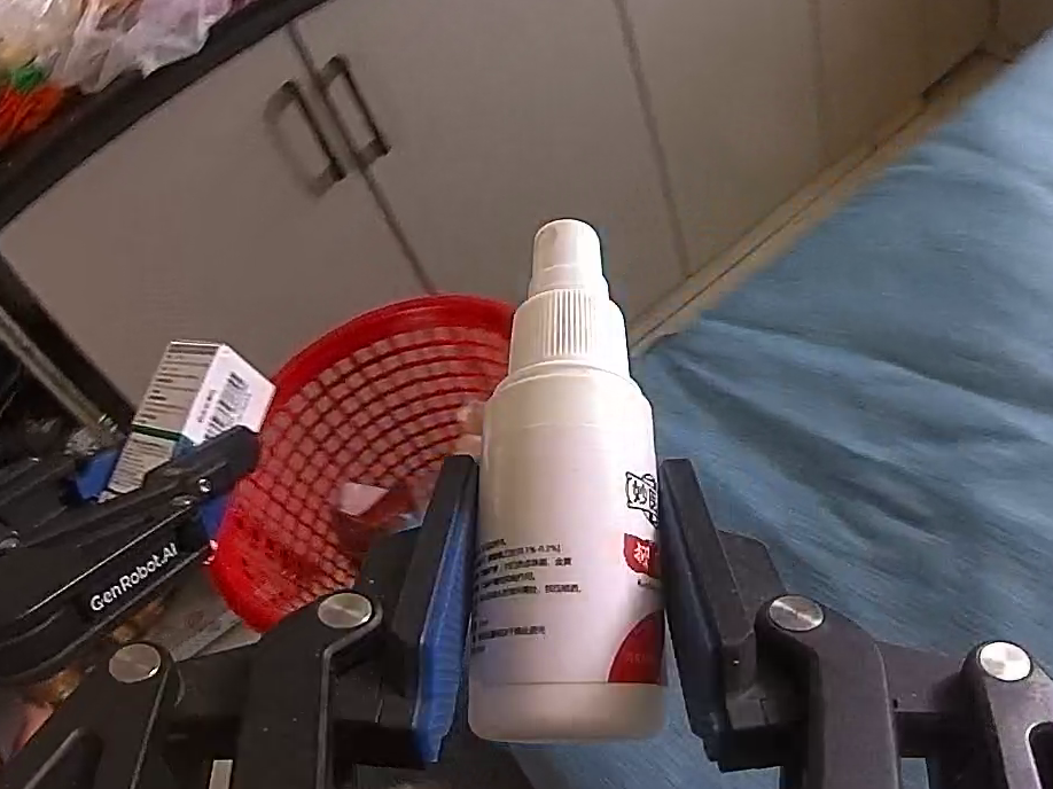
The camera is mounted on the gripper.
please estimate depth for the white plastic spray bottle at (569, 561)
0.091 m.

please estimate depth for the basket at (372, 400)
0.418 m.

how wide the white plastic spray bottle at (569, 561) is?
0.027 m.

